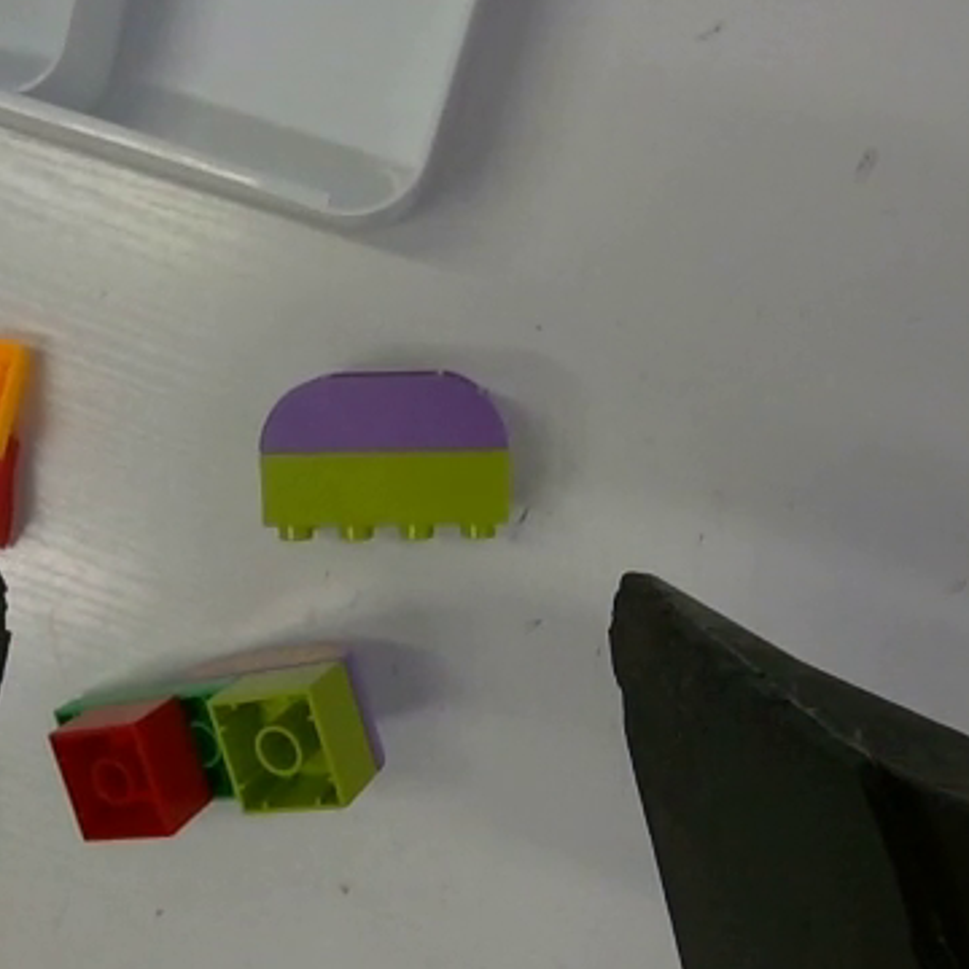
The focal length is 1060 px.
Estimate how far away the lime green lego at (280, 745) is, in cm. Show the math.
Actual size ≈ 3.6 cm
Edges: (228, 762), (361, 720)
Size in pixels = sqrt((361 - 228)^2 + (762 - 720)^2) = 139 px
Distance from the camera = focal length * actual size / size in pixels = 1060 * 3.6 / 139 = 27.5 cm
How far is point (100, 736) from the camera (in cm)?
28.2
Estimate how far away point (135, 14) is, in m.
0.293
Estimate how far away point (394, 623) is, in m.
0.308
